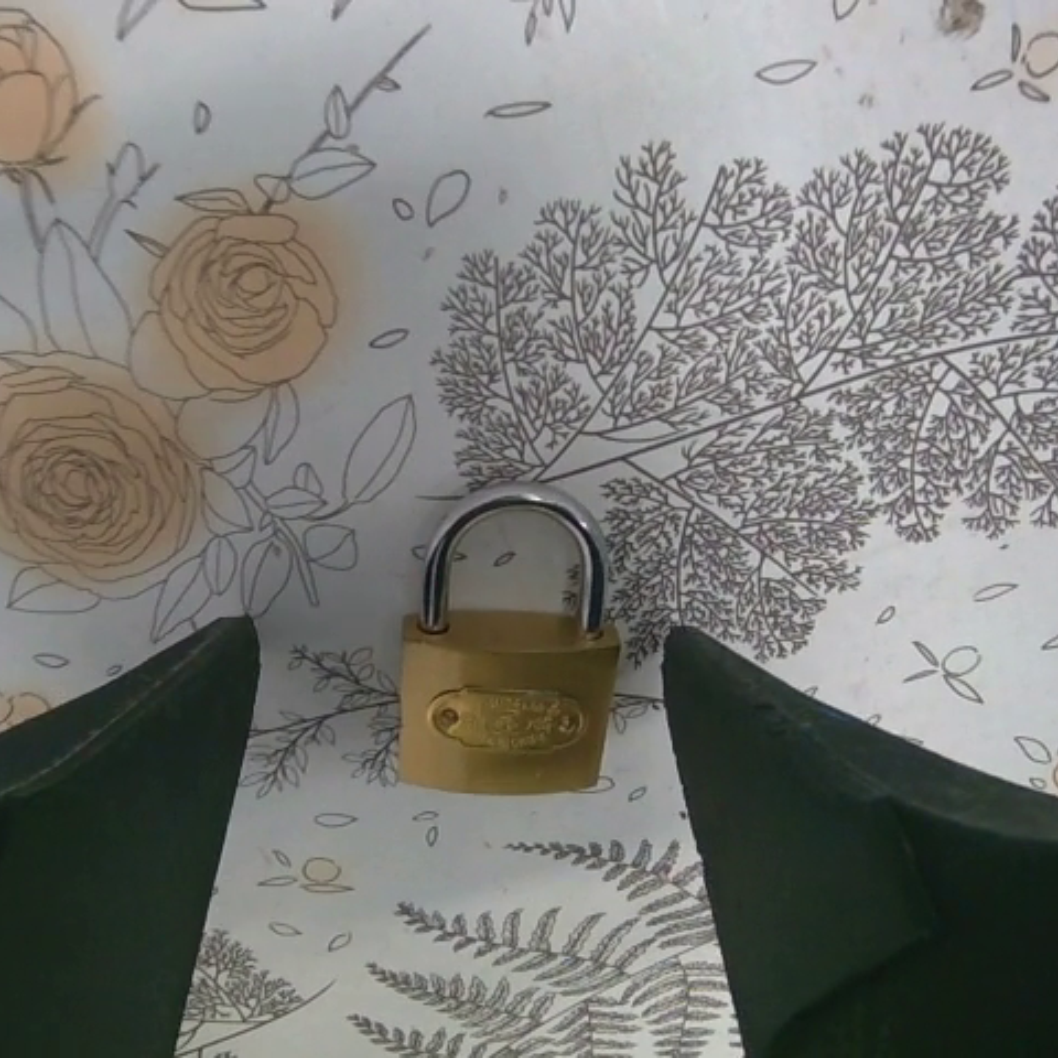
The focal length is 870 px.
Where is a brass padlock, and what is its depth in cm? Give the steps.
Position in the image: (505, 688)
Opposite edges: (506, 791), (515, 485)
Size in pixels = √((515 - 506)² + (791 - 485)²) = 306 px
Actual size ≈ 5.5 cm
Depth = focal length × actual size / size in pixels = 870 × 5.5 / 306 = 15.6 cm
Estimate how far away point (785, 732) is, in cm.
9.4
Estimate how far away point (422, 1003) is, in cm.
19.7
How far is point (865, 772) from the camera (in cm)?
8.3
